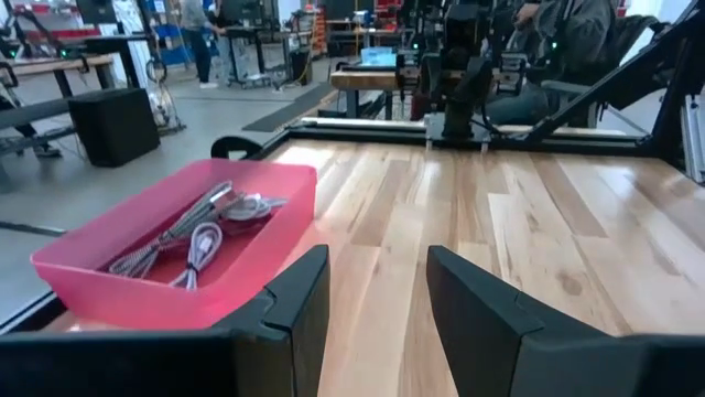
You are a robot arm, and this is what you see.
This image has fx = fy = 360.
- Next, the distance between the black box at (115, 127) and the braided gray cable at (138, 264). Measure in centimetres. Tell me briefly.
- Around 316.4cm.
